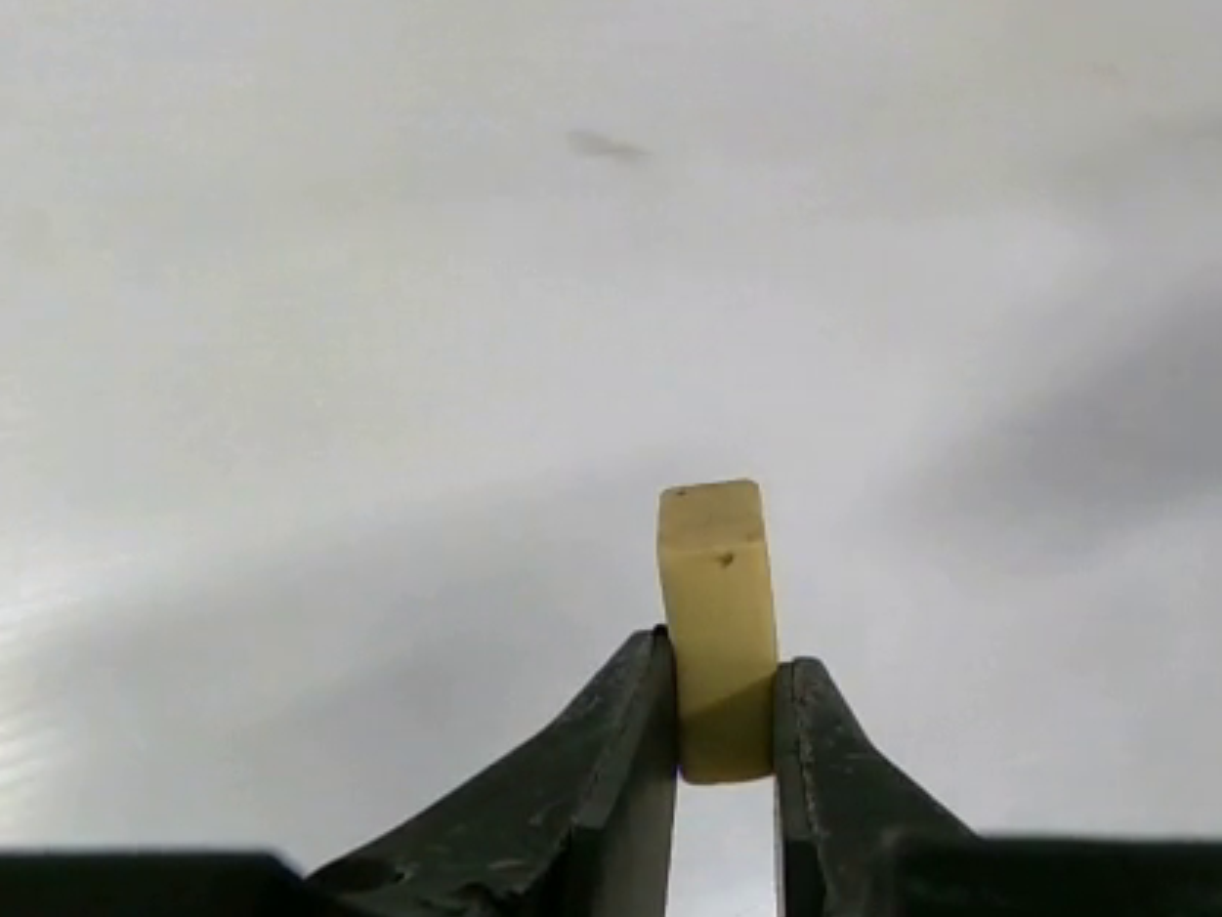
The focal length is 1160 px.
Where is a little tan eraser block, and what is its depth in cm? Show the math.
Location: (716, 572)
Edge pixels: (705, 483), (738, 783)
Size in pixels = √((738 - 705)² + (783 - 483)²) = 302 px
True size ≈ 3.7 cm
Distance from the camera = focal length × true size / size in pixels = 1160 × 3.7 / 302 = 14.2 cm
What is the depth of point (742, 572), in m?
0.134
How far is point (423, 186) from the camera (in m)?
0.353
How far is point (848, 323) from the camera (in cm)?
43.0
